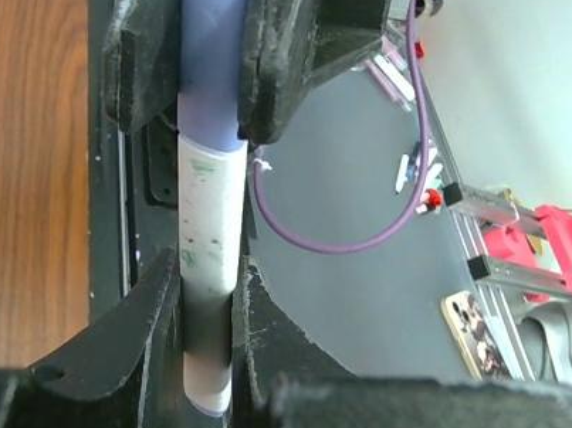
does the camera sit more than 200 centimeters from point [493, 296]

No

If you measured straight from point [392, 136] to point [493, 296] with a ruler, what would you get?

25.7 centimeters

Check which of point [114, 233] and point [365, 141] is farther from the camera.

Point [365, 141]

